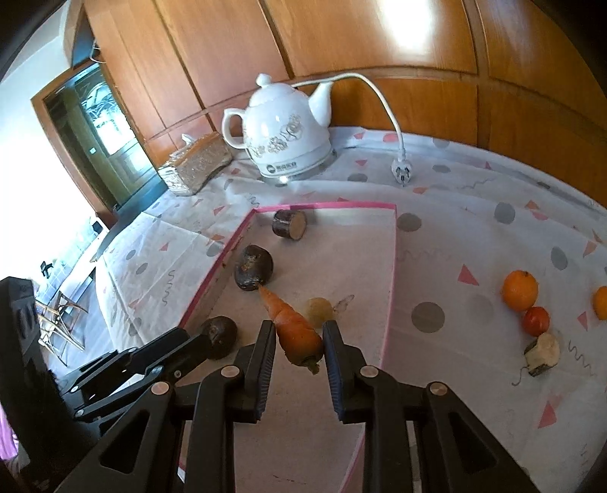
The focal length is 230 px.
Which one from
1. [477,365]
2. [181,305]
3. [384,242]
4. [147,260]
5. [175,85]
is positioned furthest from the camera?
[175,85]

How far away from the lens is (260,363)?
8.2 centimetres

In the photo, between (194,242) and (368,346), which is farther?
(194,242)

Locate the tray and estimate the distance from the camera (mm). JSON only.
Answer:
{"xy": [322, 205], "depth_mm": 267}

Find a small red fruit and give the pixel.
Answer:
(535, 320)

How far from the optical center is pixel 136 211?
0.661 metres

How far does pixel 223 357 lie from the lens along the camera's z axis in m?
0.194

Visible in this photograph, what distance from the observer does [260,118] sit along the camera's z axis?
0.319 metres

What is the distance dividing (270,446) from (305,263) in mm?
182

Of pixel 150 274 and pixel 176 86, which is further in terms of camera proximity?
pixel 176 86

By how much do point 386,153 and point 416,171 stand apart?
0.257 ft

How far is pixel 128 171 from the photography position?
3.009m

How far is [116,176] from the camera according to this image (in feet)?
9.369

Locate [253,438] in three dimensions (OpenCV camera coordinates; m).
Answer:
(-0.036, 0.138, 0.145)

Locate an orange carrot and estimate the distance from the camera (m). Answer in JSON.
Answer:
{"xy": [294, 328], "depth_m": 0.112}

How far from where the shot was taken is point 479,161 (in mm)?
275

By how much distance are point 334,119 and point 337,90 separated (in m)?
0.069

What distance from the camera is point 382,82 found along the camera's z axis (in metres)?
0.303

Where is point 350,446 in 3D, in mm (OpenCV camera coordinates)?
(37, 128, 125)

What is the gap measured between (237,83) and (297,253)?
530 mm
